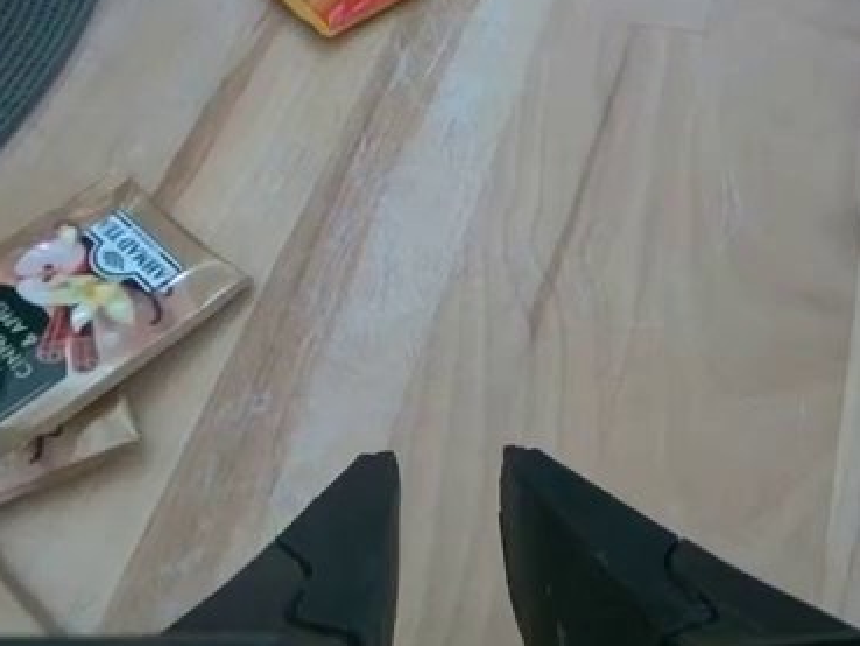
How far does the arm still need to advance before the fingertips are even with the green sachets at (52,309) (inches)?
3.4
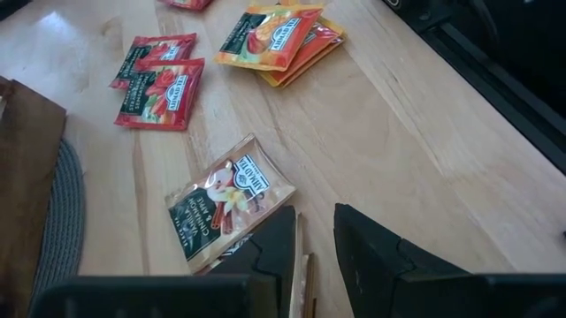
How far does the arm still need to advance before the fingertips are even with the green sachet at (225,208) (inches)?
2.3
